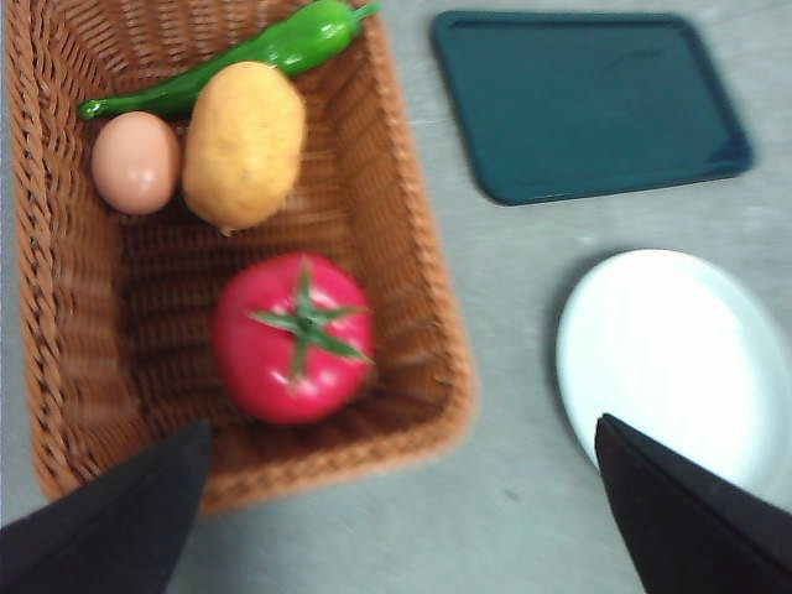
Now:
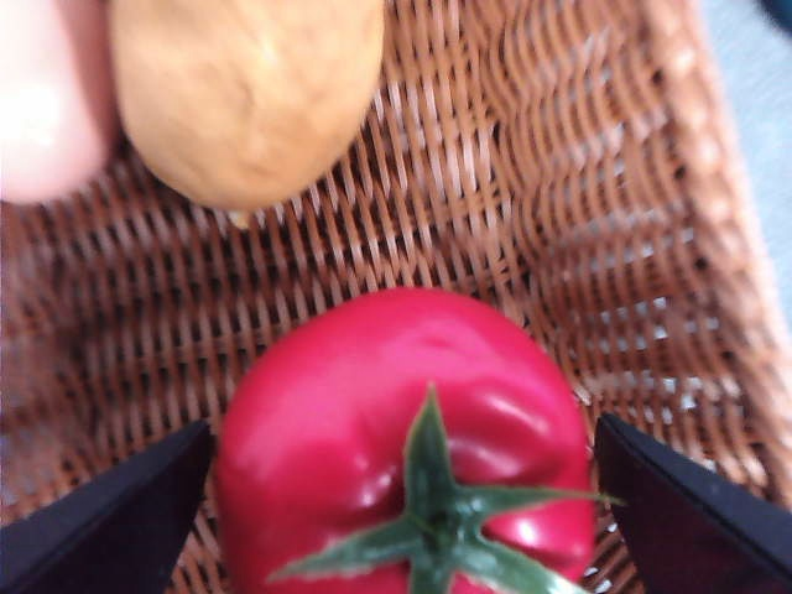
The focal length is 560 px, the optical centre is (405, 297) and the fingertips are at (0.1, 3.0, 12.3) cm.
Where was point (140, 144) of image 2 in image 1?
[194, 191]
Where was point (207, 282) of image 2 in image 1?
[199, 269]
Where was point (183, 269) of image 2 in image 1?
[188, 261]
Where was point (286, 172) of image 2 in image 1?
[254, 209]
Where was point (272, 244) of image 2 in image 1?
[235, 256]
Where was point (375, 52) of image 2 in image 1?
[292, 172]
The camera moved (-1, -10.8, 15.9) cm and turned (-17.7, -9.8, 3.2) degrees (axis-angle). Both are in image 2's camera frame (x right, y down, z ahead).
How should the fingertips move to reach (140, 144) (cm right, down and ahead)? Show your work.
In image 1: (194, 191)
Lens distortion: small
Without the rotation = (194, 191) rotated by (17.7, 9.8, -3.2) degrees = (271, 16)
Shift in x = 271 - 140 = 131 px
Pixels from centre = 271 - 405 = -134 px
Depth = (focal length · move right - pixels from centre · move ahead) / shift = (560 · (-1) - (-134) · 15.9) / 131 = (-560 - (-2130.6)) / 131 = 1570.6 / 131 = 12.0 cm
Right of the camera = (x - centre x) · depth / focal length = (140 - 405) · 12.0 / 560 = -5.7 cm
Down from the camera = (y - centre y) · depth / focal length = (144 - 297) · 12.0 / 560 = -3.3 cm
Offset = (right, down, depth) - fingertips = (-5.7, -3.3, 12.0) - (0.1, 3.0, 12.3) = (-5.8, -6.3, -0.3) cm
Between the fingers? no
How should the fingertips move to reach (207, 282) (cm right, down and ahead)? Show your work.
In image 1: (199, 269)
Lens distortion: small
Without the rotation = (199, 269) rotated by (17.7, 9.8, -3.2) degrees = (288, 102)
Shift in y = 102 - 282 = -180 px
Pixels from centre = 102 - 297 = -195 px
Depth = (focal length · move down - pixels from centre · move ahead) / shift = (560 · (-10.8) - (-195) · 15.9) / (-180) = (-6048 - (-3100.5)) / (-180) = -2947.5 / (-180) = 16.4 cm
Right of the camera = (x - centre x) · depth / focal length = (207 - 405) · 16.4 / 560 = -5.8 cm
Down from the camera = (y - centre y) · depth / focal length = (282 - 297) · 16.4 / 560 = -0.4 cm
Offset = (right, down, depth) - fingertips = (-5.8, -0.4, 16.4) - (0.1, 3.0, 12.3) = (-5.9, -3.4, 4.1) cm
Between the fingers? no
